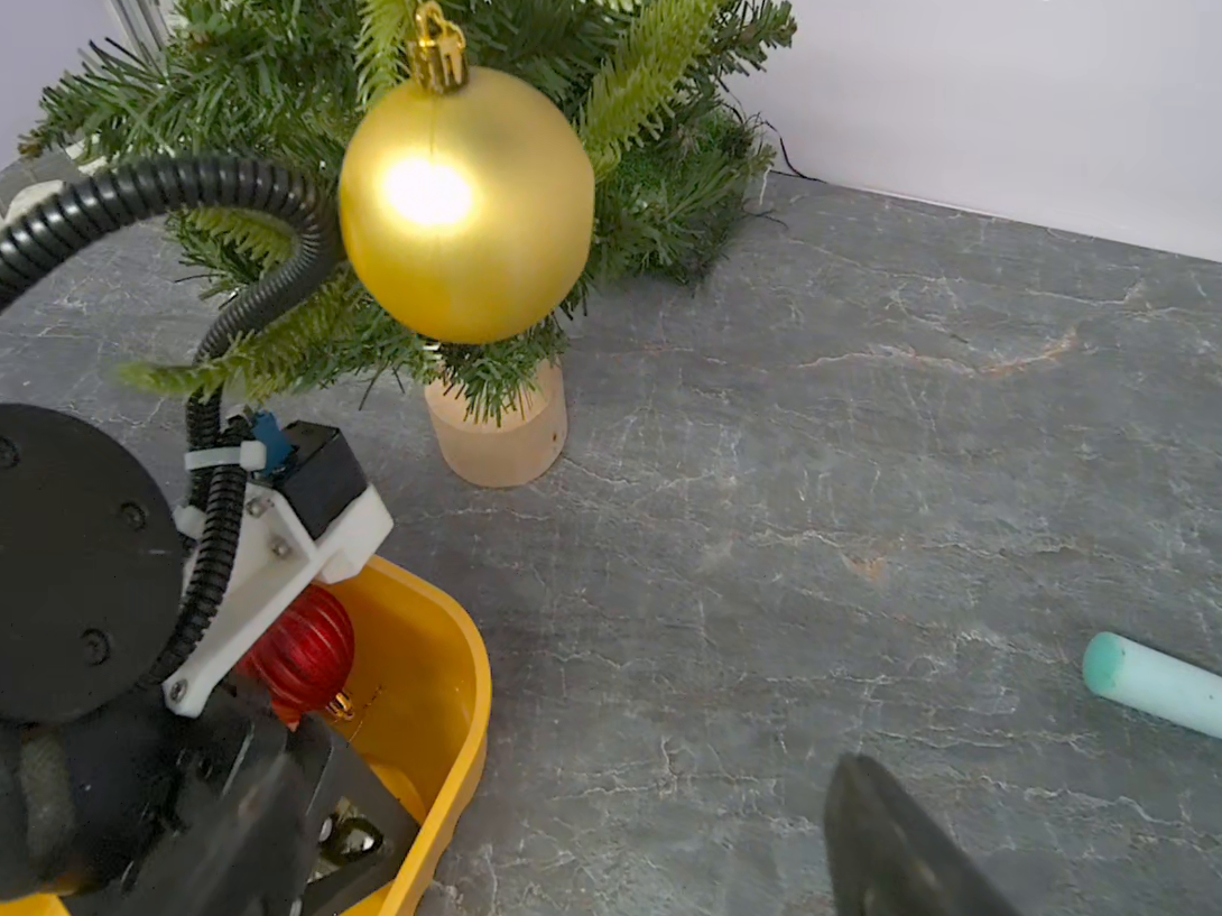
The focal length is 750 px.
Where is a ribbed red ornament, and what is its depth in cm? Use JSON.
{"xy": [299, 660], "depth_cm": 29.6}
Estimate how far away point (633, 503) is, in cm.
42.1
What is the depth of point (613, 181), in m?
0.268
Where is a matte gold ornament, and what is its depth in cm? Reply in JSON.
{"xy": [464, 165], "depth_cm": 15.0}
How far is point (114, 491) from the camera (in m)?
0.152
